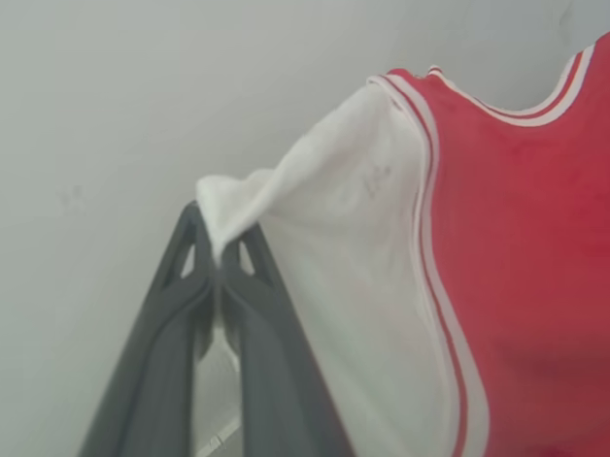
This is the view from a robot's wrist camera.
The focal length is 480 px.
How much larger is the depth of point (543,66) than that of point (152,8)? (Unit: cm) Answer in a sentence.

The depth of point (543,66) exceeds that of point (152,8) by 28.4 centimeters.

Is the separation between point (145,27) and the camera under 20 centimeters? Yes or no?

No.

Which one is deeper in the image, point (35,64) or point (161,91)? Answer in a sentence.

Of the pair point (161,91) and point (35,64), the one farther out is point (161,91).

